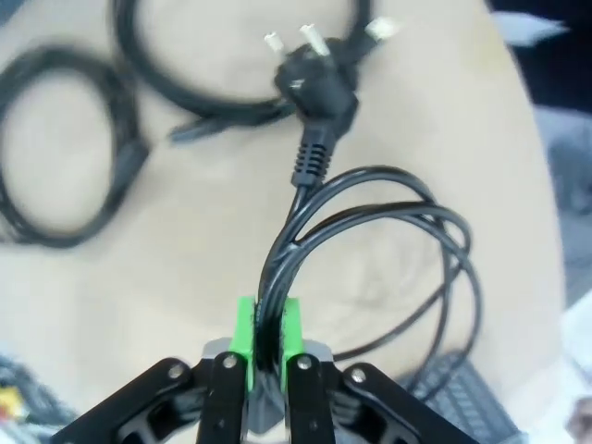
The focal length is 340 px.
the spot at pixel <566, 236> camera range = 1236 mm
distance from camera to the spot at pixel <38, 404> = 324 mm
Distance (the spot at pixel <566, 236>, the spot at pixel <85, 340>) = 1773 mm
larger camera distance the spot at pixel <237, 414> or the spot at pixel <225, 80> = the spot at pixel <225, 80>
distance camera to the spot at pixel <59, 160> = 210 mm
the spot at pixel <178, 23>/the spot at pixel <85, 340> farther from lens = the spot at pixel <85, 340>
